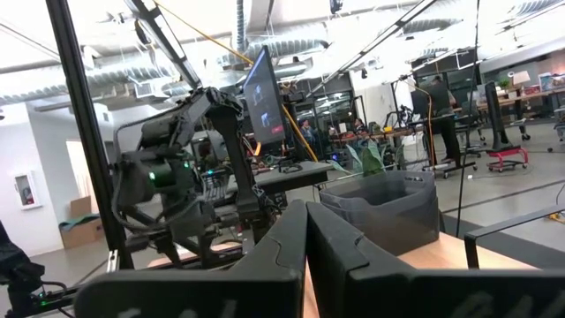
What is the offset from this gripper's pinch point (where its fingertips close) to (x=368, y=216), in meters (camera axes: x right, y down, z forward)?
(0.148, 0.085, 0.412)

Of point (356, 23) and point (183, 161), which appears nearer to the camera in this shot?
point (183, 161)

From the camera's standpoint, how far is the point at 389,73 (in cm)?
504.1

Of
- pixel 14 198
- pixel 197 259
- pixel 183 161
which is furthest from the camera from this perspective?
pixel 14 198

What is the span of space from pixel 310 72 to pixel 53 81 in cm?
380.7

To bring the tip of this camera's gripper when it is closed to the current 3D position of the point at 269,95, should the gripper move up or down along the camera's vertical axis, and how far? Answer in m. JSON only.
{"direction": "up", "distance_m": 0.308}

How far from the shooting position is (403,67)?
499.6 cm

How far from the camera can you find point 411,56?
4.950 meters

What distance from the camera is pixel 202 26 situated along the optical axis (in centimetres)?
372.0

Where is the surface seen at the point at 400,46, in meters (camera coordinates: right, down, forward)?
(2.055, -1.967, 4.920)

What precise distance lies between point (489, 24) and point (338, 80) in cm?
255.3

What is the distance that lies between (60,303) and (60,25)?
2.242 feet

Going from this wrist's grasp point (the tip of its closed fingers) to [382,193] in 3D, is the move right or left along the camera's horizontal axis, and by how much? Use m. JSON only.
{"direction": "right", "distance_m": 0.227}

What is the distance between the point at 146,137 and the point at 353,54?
4.984 metres

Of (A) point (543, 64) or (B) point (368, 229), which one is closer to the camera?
(B) point (368, 229)

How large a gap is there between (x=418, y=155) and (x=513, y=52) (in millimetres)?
2449

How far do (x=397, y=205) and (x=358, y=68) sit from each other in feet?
16.386

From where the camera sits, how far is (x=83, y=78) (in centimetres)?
72.7

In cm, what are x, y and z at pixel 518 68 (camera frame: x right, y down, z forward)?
(383.7, -148.4, 458.2)

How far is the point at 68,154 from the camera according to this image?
4719 mm

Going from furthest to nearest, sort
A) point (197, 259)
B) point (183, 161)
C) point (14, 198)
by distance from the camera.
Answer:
point (14, 198), point (197, 259), point (183, 161)

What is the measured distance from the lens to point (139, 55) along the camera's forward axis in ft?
12.819

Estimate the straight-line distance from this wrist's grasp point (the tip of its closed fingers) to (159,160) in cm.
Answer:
39.4

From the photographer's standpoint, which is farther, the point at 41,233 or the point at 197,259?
the point at 41,233

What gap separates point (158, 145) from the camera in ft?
1.539

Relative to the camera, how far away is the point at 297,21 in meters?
4.197

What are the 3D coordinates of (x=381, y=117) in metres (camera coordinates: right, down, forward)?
(1.718, -0.739, 4.895)
